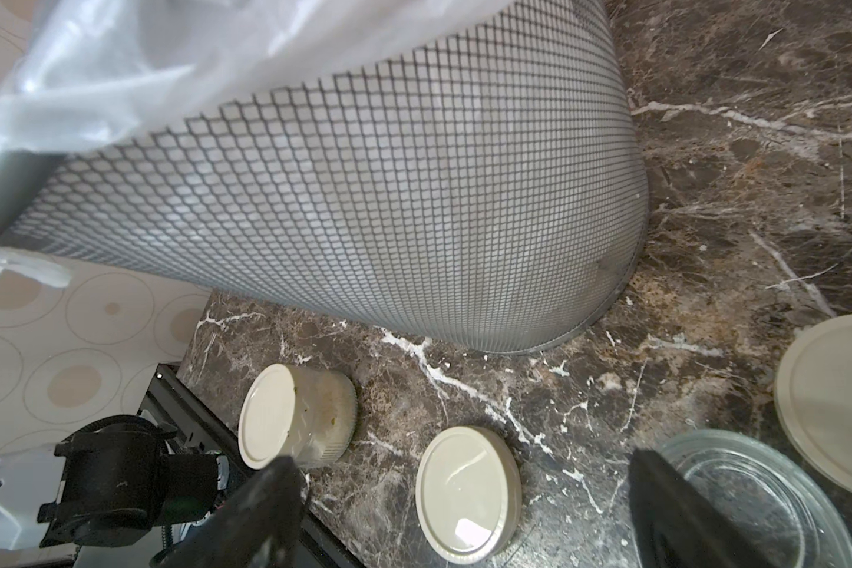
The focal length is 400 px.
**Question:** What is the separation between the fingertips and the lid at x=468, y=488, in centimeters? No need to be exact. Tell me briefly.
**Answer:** 21 cm, roughly.

